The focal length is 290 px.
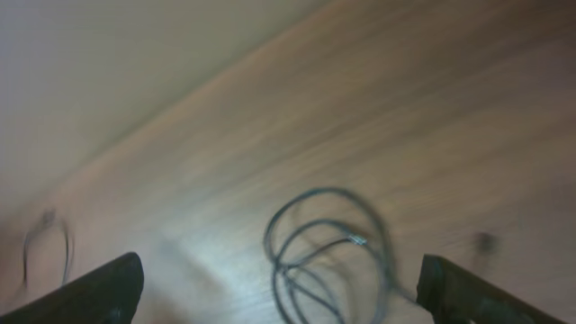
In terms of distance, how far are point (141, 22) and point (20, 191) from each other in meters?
0.56

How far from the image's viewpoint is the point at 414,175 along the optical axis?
1.087 feet

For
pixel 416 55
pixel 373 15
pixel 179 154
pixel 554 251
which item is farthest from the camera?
pixel 179 154

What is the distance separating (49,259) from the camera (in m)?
0.61

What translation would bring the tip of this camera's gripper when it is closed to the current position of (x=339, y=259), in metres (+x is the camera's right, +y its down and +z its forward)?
(0.064, 0.079, 0.244)

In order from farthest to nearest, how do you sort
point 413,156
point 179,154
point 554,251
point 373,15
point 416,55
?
point 179,154 → point 373,15 → point 416,55 → point 413,156 → point 554,251

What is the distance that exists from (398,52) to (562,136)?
0.664 feet

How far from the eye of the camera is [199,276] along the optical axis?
1.382ft

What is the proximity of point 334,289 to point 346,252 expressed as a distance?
4.4 cm

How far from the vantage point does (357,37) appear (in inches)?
17.01

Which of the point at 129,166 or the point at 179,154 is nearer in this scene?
the point at 179,154

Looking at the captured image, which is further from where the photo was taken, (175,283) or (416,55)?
(175,283)

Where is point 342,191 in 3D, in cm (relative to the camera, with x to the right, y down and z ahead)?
(7.2, 3.7, 36.5)

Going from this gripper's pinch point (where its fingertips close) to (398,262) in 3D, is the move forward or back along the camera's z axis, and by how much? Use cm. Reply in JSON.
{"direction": "forward", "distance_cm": 21.5}

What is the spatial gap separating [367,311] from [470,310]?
270 millimetres

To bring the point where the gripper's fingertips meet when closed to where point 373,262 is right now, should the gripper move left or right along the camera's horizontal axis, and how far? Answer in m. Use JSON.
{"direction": "right", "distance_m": 0.097}

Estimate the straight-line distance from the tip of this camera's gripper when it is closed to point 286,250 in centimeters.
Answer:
28.9

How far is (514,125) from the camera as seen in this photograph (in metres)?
0.30

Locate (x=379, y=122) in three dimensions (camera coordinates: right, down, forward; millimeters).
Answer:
(120, -49, 372)

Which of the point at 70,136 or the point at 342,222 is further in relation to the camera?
the point at 70,136

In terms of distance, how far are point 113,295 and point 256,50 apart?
505mm

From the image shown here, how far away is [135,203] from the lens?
0.54m

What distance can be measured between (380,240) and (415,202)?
0.06m

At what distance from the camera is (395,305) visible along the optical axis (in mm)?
298

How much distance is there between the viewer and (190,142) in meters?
0.53

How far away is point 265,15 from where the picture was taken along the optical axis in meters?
0.49

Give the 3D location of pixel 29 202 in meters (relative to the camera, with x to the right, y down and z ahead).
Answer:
(-0.641, 0.102, 0.724)
